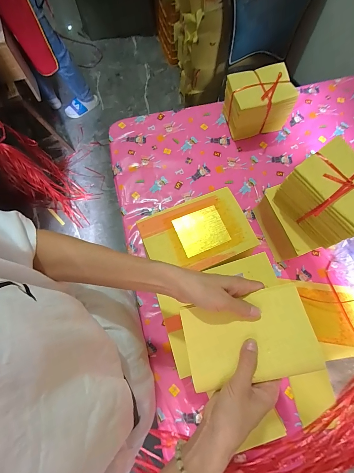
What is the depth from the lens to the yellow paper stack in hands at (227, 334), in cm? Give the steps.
Edges: (187, 354), (312, 328)
Actual span parallel to the image plane ~ 16.6 cm
Span in the image = sqrt((312 - 187)**2 + (354 - 328)**2) = 128 px
Focal length ~ 250 px
Distance = focal length * actual span / span in the image = 250 * 16.6 / 128 = 32.4 cm
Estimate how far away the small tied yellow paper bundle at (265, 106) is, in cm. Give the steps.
Edges: (223, 111), (298, 93)
Actual span parallel to the image plane ~ 22.5 cm
Span in the image = sqrt((298 - 223)**2 + (111 - 93)**2) = 77 px
Distance = focal length * actual span / span in the image = 250 * 22.5 / 77 = 73.1 cm
